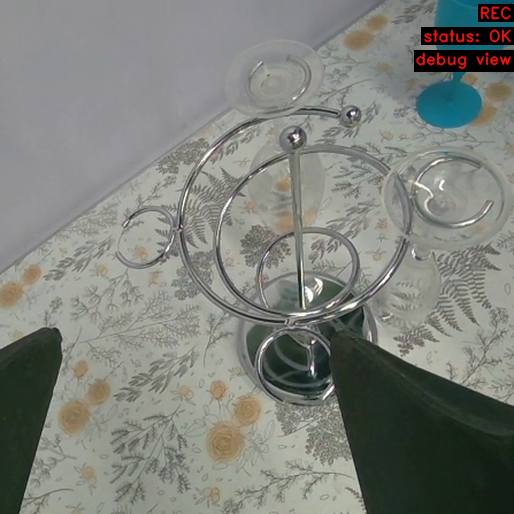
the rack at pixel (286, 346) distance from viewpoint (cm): 47.0
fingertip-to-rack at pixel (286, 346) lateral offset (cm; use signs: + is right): 9.1
